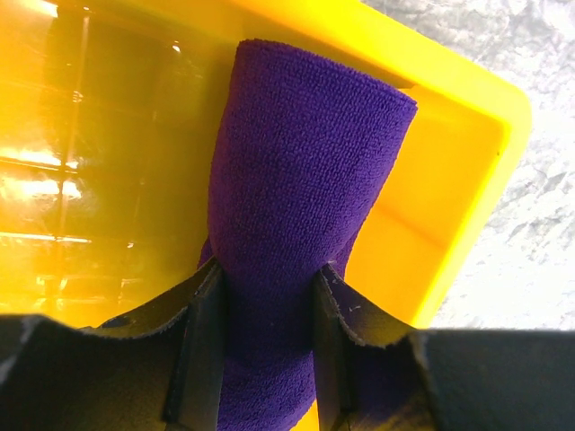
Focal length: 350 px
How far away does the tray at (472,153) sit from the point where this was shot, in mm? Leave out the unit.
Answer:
136
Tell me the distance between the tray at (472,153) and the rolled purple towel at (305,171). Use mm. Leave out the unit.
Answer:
76
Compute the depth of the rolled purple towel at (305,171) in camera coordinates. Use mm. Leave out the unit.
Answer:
101
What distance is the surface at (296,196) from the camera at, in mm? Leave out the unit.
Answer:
104
